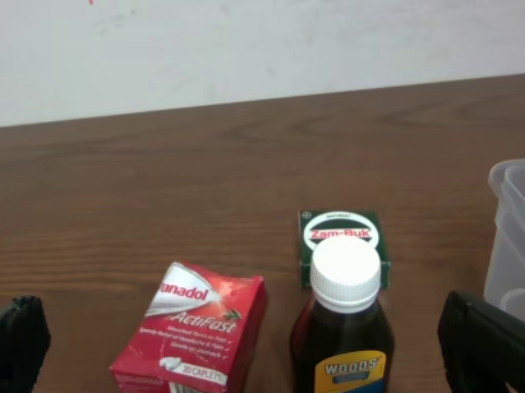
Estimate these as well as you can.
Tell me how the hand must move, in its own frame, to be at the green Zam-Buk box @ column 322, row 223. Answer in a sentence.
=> Shift 71 millimeters to the right, 112 millimeters down and 206 millimeters forward.
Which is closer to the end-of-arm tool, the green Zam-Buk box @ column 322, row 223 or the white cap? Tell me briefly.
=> Should be the white cap.
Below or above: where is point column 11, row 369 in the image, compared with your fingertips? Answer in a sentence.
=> In the image, point column 11, row 369 is below the fingertips.
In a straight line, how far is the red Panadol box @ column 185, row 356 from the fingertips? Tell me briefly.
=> About 160 millimeters.
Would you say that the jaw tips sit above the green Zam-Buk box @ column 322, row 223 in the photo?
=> No.
